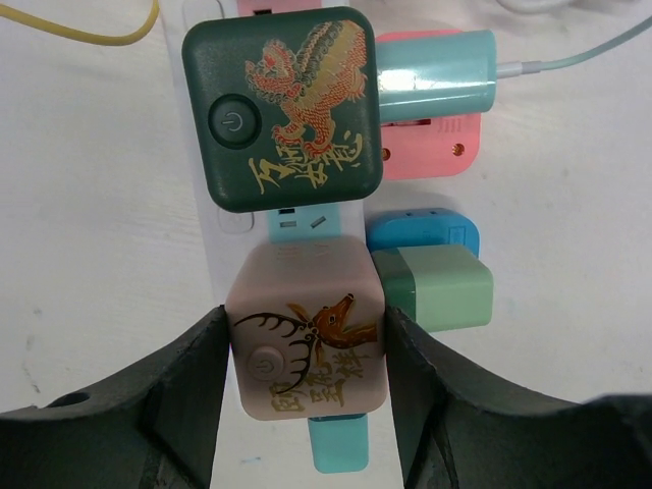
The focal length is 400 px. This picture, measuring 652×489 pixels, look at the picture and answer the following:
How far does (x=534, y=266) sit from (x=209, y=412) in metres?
0.197

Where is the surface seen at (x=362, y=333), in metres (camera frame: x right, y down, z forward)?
(0.010, 0.028, 0.131)

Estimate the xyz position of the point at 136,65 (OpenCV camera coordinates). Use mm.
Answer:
(-96, -89, 192)

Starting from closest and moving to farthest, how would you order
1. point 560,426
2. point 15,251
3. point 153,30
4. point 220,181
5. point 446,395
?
point 560,426, point 446,395, point 220,181, point 153,30, point 15,251

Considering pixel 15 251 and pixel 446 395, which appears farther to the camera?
pixel 15 251

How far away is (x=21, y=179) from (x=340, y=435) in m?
0.208

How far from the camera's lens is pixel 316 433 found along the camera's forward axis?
17.0 centimetres

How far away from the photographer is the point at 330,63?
11.6 cm

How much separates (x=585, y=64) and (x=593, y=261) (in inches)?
4.26

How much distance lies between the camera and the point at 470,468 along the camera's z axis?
6.1 centimetres

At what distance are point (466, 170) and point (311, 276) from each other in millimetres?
121

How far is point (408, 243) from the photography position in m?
0.196

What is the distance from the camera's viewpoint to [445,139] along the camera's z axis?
18.5 cm

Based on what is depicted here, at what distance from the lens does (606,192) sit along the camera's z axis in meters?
0.217

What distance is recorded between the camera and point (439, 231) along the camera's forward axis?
0.195 metres

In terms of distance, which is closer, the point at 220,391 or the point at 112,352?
the point at 220,391

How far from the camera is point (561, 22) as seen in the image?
7.51 inches
